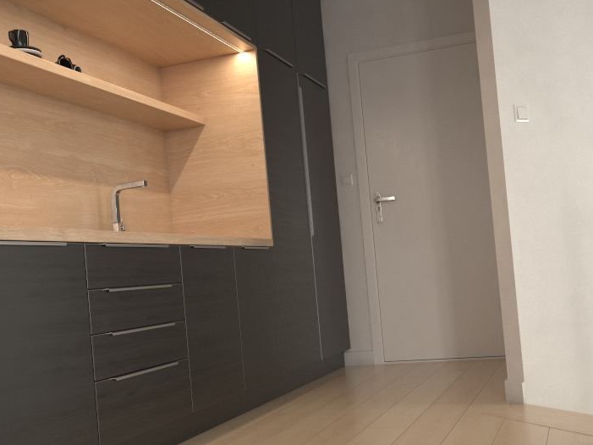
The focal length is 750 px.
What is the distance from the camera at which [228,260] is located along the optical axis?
3.52 m

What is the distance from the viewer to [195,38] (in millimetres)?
3854

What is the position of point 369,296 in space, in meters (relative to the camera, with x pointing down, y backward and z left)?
(0.50, -5.07, -0.50)

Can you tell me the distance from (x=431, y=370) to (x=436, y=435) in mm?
1791

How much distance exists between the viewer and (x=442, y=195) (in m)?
4.93

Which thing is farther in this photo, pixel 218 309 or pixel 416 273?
pixel 416 273

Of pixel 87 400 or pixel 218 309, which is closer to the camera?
pixel 87 400

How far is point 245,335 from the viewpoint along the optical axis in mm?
3597

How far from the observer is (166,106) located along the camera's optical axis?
12.5 ft

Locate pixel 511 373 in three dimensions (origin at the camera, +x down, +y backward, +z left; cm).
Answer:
(67, -324, -95)

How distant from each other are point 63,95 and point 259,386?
5.49 ft

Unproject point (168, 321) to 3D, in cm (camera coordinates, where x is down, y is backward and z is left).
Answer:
(39, -297, 50)

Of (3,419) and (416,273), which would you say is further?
(416,273)

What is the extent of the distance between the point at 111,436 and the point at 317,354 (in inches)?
82.1

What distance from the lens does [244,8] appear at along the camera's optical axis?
4.02 m

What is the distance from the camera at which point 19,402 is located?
2.17 meters

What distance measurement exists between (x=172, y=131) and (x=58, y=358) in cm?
213

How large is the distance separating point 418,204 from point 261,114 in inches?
55.9

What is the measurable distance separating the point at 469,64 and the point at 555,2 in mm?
1447

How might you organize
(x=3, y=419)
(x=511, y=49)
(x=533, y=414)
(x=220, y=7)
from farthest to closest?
(x=220, y=7), (x=511, y=49), (x=533, y=414), (x=3, y=419)

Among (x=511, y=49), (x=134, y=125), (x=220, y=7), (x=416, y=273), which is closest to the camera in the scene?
(x=511, y=49)

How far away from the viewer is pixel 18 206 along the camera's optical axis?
10.2 ft

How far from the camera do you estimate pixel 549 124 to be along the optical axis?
11.0 ft
